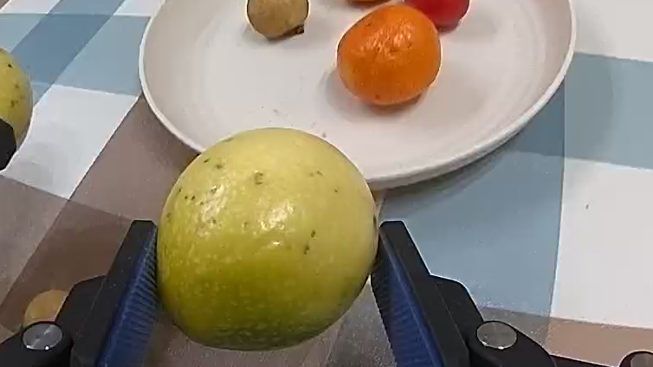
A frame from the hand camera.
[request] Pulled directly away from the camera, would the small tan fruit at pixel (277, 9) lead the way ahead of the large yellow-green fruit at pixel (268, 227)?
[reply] yes
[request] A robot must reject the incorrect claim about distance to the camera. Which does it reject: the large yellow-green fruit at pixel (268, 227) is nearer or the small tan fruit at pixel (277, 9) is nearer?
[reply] the small tan fruit is nearer
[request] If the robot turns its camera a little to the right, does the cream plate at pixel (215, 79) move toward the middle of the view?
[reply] no
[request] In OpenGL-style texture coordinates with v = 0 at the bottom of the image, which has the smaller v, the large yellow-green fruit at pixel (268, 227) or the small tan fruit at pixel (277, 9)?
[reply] the large yellow-green fruit
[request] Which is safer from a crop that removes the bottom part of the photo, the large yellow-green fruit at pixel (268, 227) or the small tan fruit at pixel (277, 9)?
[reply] the small tan fruit
